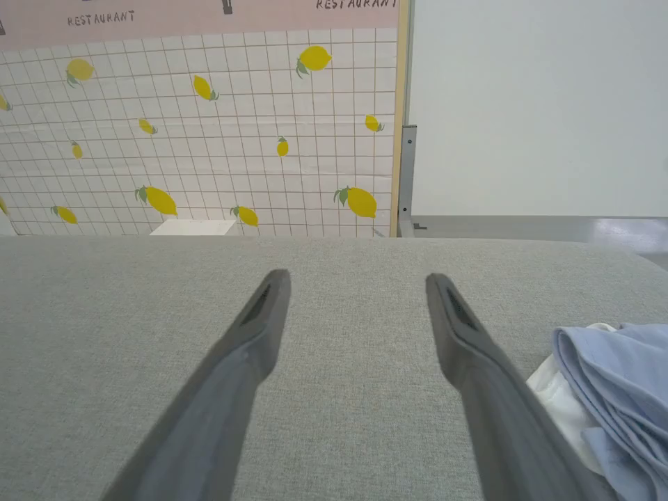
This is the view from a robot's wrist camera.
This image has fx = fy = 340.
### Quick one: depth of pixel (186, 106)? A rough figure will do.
The camera is separated from pixel (186, 106) by 89 cm.

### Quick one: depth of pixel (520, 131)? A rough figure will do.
The camera is separated from pixel (520, 131) by 98 cm.

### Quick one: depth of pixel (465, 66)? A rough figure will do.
The camera is separated from pixel (465, 66) by 91 cm.

